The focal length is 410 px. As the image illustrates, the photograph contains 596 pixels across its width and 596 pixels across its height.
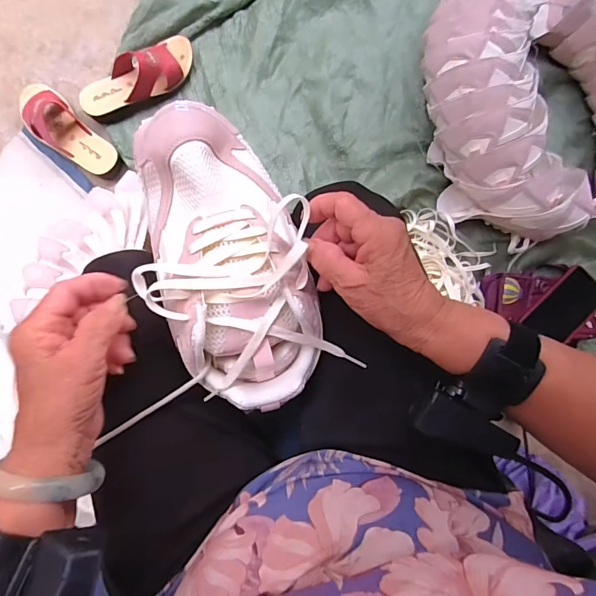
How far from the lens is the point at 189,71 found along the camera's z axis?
0.764 metres

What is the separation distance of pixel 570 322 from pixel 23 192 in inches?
39.84

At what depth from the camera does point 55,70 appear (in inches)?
30.50

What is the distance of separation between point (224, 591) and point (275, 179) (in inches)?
25.36

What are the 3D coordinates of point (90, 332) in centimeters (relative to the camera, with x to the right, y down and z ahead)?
(-13.0, 2.2, 25.6)

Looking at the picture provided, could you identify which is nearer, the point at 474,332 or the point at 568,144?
the point at 474,332

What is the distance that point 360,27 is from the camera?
0.775 metres

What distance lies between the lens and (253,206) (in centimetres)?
32.2

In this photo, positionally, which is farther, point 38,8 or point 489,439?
point 38,8

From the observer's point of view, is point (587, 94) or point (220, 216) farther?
point (587, 94)

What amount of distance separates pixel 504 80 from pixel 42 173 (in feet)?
2.658

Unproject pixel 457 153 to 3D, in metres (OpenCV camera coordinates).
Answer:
(0.267, -0.242, 0.693)

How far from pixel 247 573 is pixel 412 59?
2.786ft

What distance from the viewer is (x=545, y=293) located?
73.8cm

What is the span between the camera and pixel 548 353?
266mm

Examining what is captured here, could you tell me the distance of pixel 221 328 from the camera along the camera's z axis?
1.015 feet

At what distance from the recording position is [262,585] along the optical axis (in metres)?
0.270

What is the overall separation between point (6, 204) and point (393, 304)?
77.5 centimetres

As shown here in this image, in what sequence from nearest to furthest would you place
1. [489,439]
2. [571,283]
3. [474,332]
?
[474,332] → [489,439] → [571,283]

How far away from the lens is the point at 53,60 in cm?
78.6

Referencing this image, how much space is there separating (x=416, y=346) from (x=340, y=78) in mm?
662

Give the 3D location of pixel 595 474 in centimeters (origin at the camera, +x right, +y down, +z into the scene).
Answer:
(19.2, 11.3, 27.7)

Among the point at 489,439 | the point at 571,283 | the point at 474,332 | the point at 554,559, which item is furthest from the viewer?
the point at 571,283
